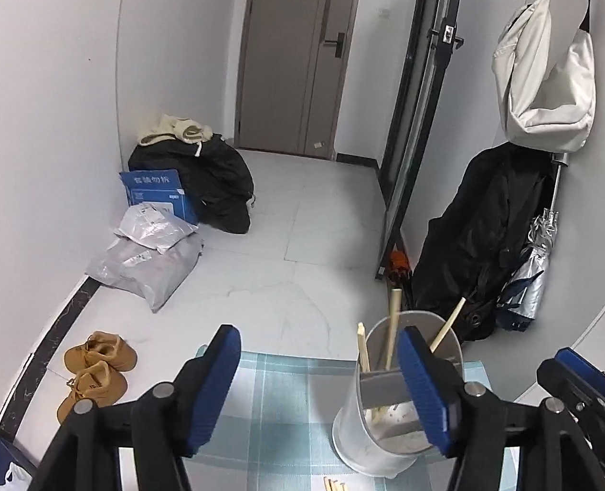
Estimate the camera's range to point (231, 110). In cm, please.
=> Roughly 222.4 centimetres.
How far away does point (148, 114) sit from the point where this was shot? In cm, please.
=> Roughly 115.4 centimetres.
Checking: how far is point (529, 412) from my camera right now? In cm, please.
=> Roughly 6.1 centimetres.
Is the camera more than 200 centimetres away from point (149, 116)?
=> No.
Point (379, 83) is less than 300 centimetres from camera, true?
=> Yes.
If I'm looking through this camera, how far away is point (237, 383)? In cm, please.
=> Roughly 34.9 centimetres.
